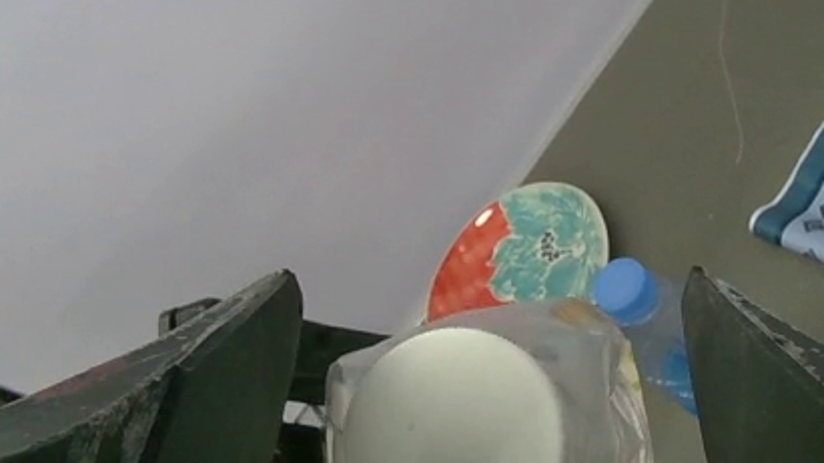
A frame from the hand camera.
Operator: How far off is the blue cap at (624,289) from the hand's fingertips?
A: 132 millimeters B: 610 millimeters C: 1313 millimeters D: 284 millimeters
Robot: D
